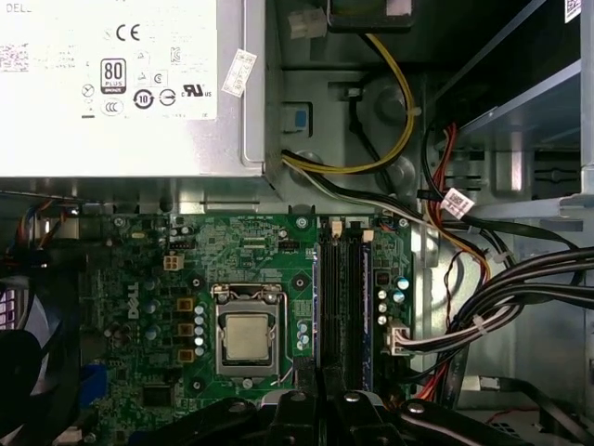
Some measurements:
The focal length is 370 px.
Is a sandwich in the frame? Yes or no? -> no
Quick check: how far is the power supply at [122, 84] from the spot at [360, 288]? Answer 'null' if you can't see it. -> 192 mm
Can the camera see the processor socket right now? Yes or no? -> yes
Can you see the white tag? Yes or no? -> yes
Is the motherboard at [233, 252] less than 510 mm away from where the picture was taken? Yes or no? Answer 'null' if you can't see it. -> yes
